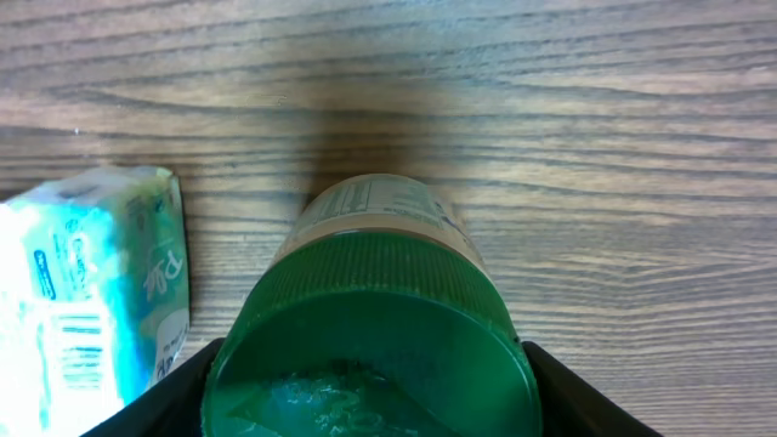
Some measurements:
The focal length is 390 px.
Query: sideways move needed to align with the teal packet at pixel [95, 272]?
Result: 7.7 cm left
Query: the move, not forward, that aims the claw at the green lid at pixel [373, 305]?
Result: 0.2 cm left, 2.9 cm up
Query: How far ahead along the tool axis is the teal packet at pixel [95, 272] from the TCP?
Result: 1.6 cm
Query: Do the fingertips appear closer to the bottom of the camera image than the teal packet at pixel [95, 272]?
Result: yes
